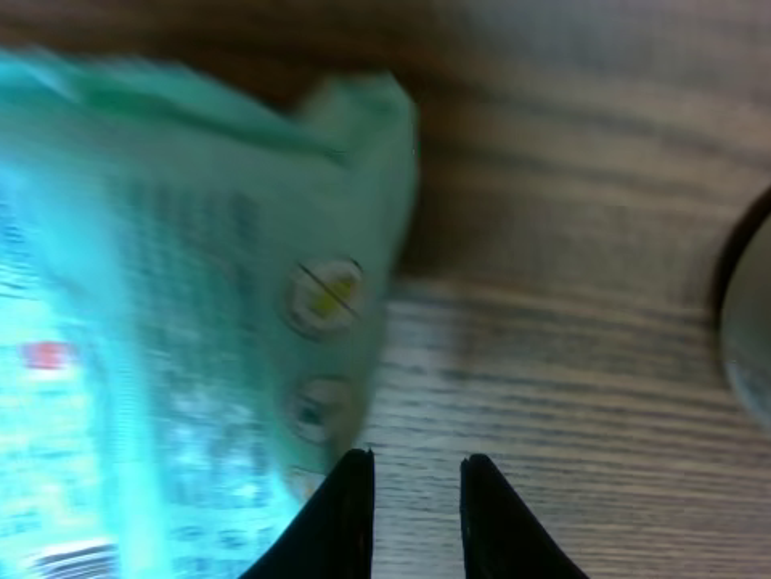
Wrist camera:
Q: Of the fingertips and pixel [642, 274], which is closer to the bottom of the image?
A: the fingertips
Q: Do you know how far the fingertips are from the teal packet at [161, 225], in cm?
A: approximately 6.1 cm
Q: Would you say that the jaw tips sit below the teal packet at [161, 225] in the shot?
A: yes
